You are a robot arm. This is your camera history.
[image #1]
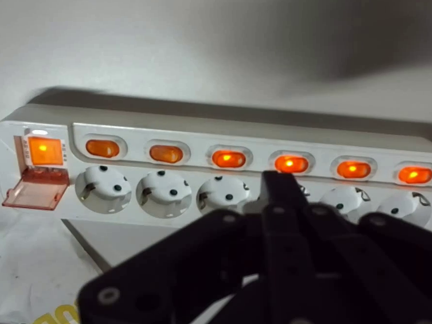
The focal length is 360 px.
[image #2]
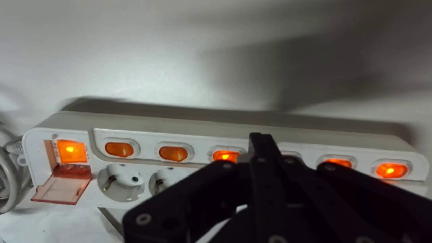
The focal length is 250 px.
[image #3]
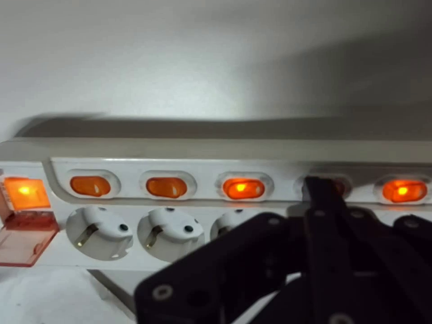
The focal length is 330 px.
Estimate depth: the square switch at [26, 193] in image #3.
187 mm
